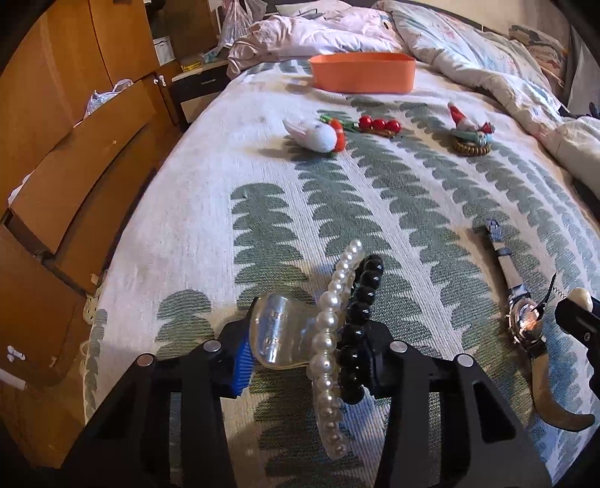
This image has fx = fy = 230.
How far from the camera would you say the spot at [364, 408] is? About 93 millimetres from the camera.
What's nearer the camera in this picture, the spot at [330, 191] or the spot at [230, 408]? The spot at [230, 408] is nearer the lens.
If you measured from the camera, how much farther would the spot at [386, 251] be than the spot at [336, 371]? Looks like 71 millimetres.
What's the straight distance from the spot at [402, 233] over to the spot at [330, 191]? 69 millimetres or so.
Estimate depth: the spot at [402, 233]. Close to 160 millimetres.
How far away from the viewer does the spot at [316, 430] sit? 87 millimetres, roughly.
